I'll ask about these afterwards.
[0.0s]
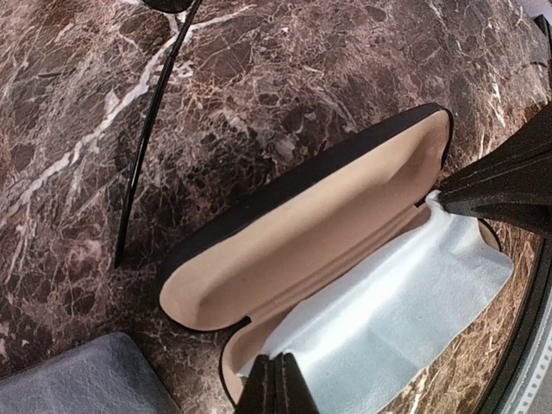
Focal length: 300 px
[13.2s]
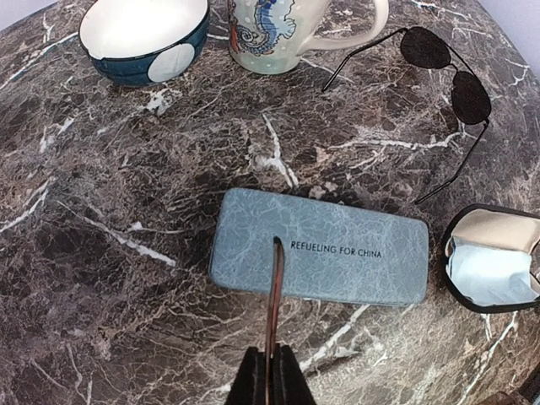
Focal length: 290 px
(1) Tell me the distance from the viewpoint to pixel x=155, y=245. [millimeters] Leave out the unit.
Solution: 205
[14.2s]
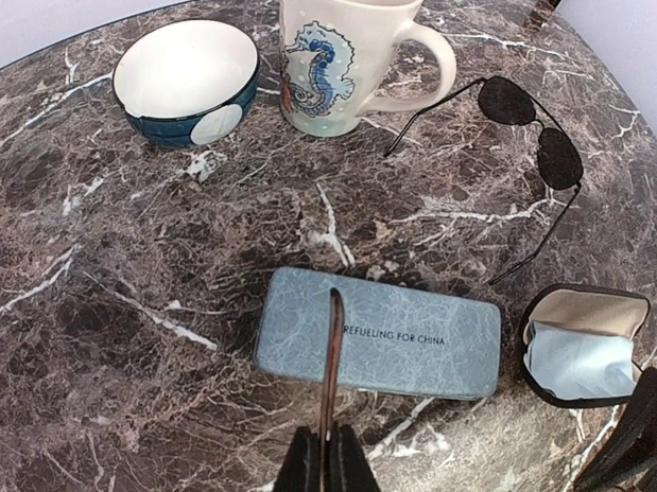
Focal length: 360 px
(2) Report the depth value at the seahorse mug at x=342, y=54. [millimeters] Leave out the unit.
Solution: 205
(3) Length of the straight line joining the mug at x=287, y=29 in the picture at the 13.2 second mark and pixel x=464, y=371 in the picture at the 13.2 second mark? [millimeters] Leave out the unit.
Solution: 356
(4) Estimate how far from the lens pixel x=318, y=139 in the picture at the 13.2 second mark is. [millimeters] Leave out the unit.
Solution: 247
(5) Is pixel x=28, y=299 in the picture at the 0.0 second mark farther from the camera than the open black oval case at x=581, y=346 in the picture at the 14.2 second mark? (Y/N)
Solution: N
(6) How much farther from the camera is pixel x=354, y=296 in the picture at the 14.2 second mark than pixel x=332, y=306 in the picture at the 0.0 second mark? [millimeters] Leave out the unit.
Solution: 121
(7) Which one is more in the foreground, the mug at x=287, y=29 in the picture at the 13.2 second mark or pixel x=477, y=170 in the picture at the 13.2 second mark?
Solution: mug at x=287, y=29 in the picture at the 13.2 second mark
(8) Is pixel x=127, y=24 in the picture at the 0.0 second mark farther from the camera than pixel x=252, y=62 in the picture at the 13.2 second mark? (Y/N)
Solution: N
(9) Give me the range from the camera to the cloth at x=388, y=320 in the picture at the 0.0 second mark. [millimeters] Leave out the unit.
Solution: 108
